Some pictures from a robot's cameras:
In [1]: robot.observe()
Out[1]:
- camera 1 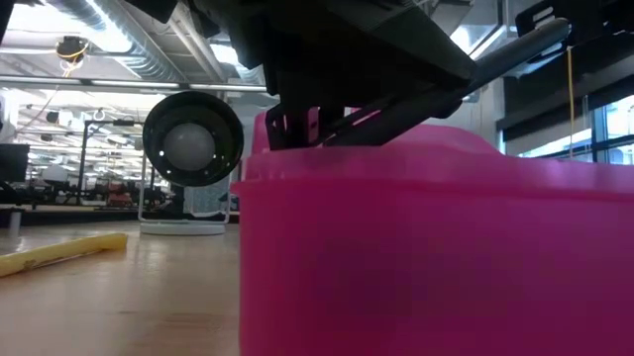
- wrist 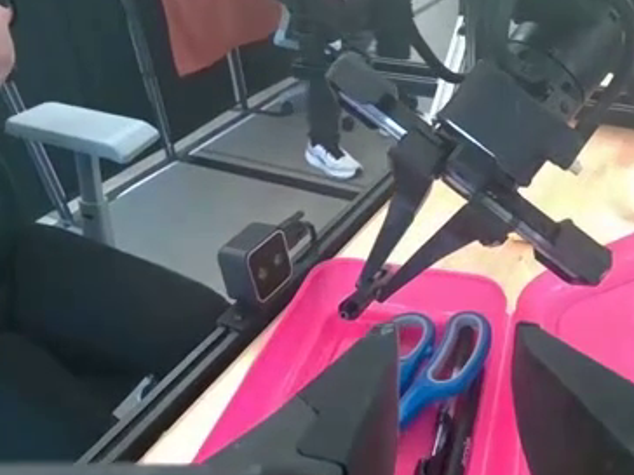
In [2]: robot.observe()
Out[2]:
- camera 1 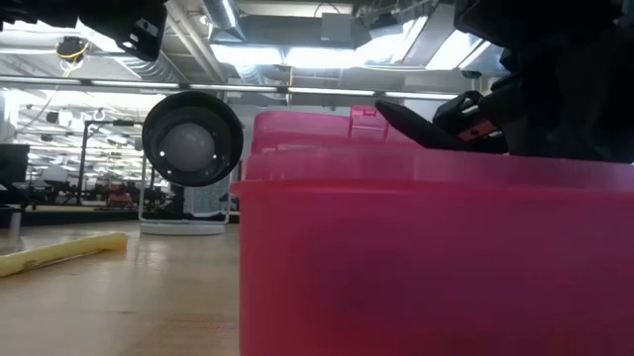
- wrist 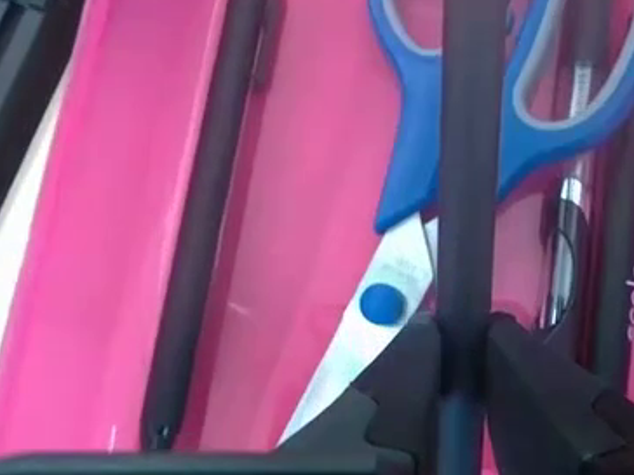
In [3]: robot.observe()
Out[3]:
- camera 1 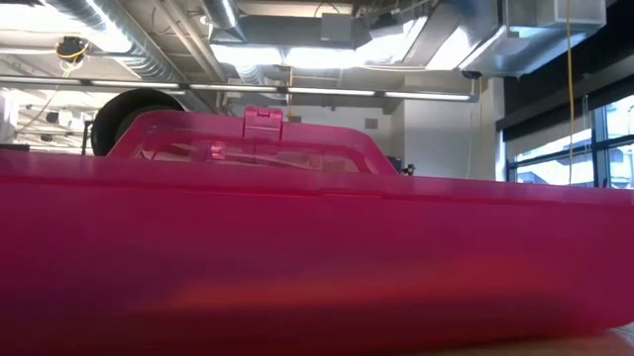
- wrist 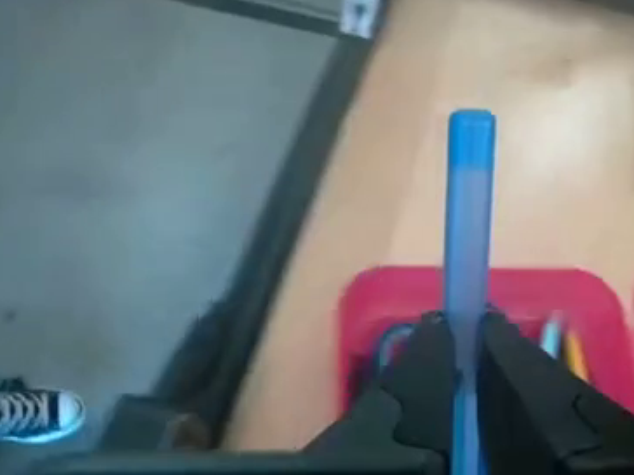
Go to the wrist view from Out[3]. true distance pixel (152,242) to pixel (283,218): 702 millimetres.
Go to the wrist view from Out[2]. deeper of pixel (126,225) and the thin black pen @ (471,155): Pixel (126,225).
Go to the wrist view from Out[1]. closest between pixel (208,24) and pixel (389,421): Pixel (389,421).
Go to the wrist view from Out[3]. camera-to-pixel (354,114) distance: 360 millimetres.
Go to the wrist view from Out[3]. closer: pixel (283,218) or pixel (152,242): Pixel (283,218).
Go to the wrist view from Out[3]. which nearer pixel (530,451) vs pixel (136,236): Pixel (530,451).
